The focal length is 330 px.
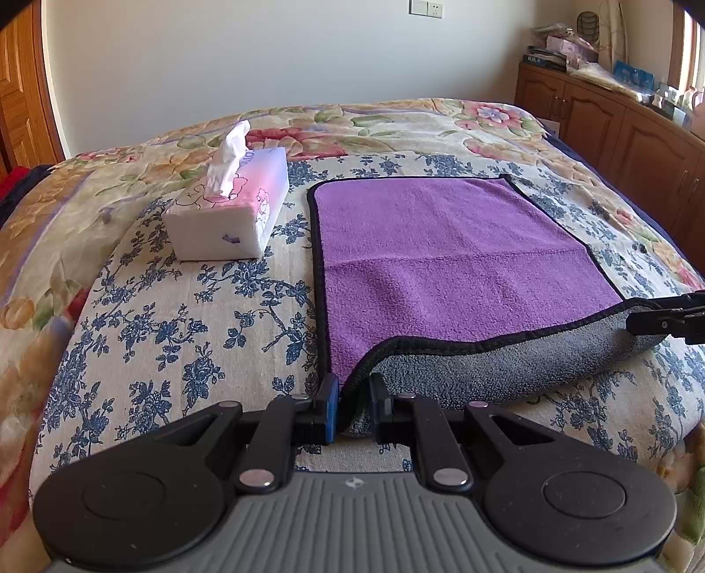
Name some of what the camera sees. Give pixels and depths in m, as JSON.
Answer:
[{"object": "purple towel", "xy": [445, 260], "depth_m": 0.264}, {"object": "flowered bedspread", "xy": [176, 318], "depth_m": 0.223}]

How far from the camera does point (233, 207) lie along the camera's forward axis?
240 millimetres

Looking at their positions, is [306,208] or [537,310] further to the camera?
[306,208]

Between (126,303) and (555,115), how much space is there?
5.693 feet

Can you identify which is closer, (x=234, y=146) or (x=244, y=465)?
(x=244, y=465)

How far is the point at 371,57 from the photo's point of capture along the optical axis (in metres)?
1.199

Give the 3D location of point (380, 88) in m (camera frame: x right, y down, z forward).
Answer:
(0.119, -1.036, 1.322)

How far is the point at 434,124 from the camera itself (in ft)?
2.166

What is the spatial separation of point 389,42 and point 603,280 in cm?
149.4

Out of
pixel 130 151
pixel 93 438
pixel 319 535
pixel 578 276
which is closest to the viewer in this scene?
pixel 319 535

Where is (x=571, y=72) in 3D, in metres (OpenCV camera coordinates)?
(0.977, -1.057, 0.951)

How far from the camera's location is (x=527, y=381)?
16.7cm

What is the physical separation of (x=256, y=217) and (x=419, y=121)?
597mm

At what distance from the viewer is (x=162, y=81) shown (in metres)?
1.046

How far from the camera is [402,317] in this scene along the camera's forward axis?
21.7 cm

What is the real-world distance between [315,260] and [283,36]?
4.648ft

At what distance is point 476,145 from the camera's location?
22.86 inches

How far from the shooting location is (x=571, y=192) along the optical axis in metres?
0.404
